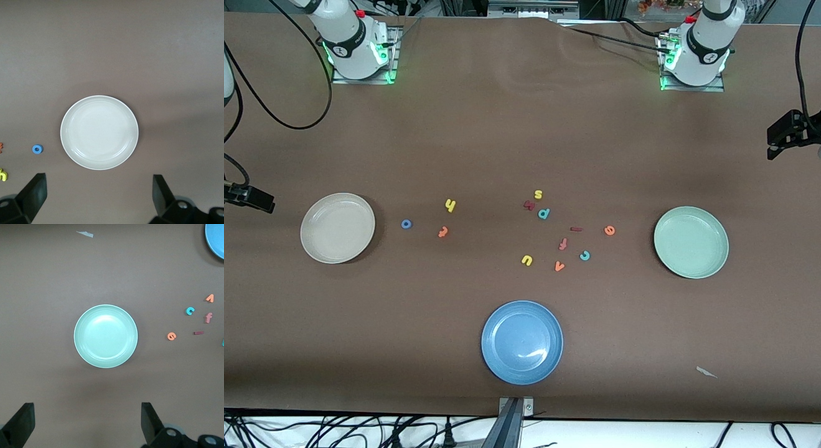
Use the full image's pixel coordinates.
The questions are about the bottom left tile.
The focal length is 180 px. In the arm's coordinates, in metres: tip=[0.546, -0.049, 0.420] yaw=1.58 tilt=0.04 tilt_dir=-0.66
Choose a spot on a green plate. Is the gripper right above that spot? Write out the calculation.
Green plate: at (106, 336)
Going straight down, the gripper lands at: (100, 341)
Gap right in the picture: about 0.019 m
Gap up in the picture: about 0.017 m
Picture right, in the arm's axes = (cos(yaw), sin(yaw)) = (cos(1.58), sin(1.58)) = (-0.009, 1.000)
Picture up, in the arm's axes = (-sin(yaw), cos(yaw)) = (-1.000, -0.009)
Move = gap right * picture right + gap up * picture up = 0.019 * (-0.009, 1.000) + 0.017 * (-1.000, -0.009) = (-0.017, 0.019) m
Goal = tip + move = (0.546, -0.049) + (-0.017, 0.019) = (0.529, -0.030) m
Length of the move = sqrt((-0.017)^2 + 0.019^2) = 0.025 m
Lined up (within 0.02 m)? 0.025 >= 0.02, so no
